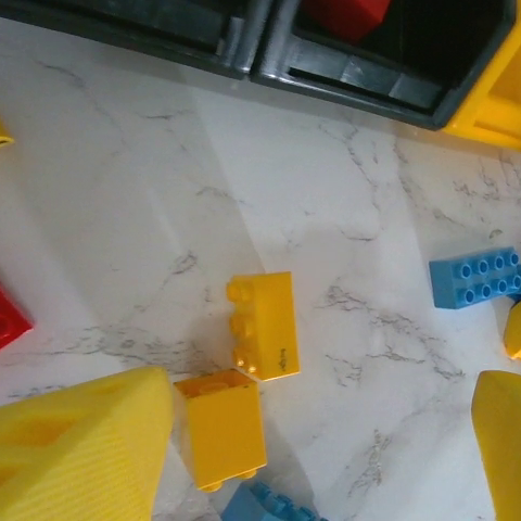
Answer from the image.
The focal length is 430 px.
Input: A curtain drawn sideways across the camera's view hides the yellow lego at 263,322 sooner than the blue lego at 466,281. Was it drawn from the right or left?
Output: Left
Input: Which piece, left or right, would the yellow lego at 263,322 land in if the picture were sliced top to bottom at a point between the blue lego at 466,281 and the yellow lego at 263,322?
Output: Left
